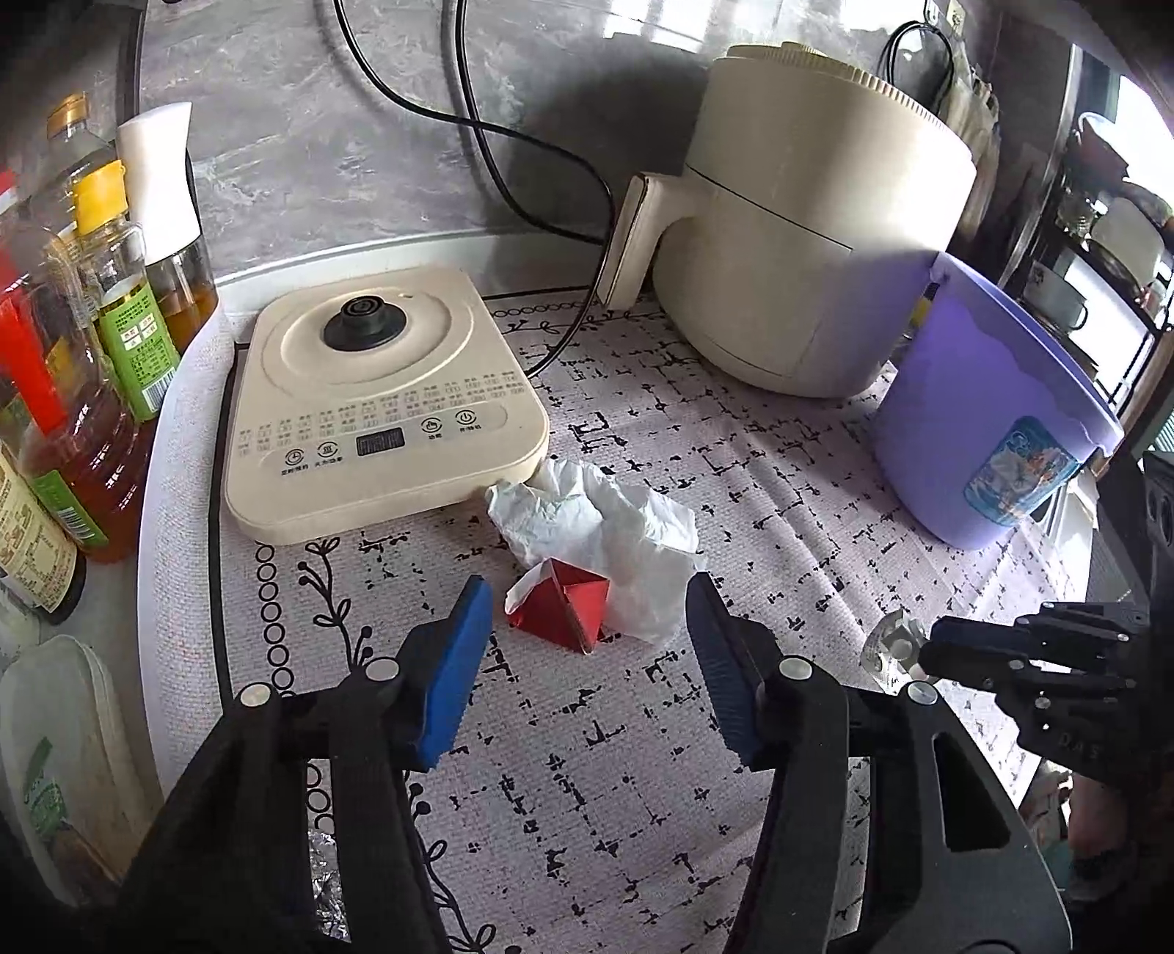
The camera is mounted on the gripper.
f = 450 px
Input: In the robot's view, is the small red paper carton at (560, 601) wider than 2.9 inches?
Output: No
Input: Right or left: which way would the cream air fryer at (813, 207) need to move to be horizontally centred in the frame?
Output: left
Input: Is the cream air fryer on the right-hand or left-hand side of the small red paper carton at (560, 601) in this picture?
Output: right
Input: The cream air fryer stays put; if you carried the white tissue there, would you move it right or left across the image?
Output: right
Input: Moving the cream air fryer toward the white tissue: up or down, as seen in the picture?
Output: down
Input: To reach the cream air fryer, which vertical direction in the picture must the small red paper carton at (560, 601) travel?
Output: up
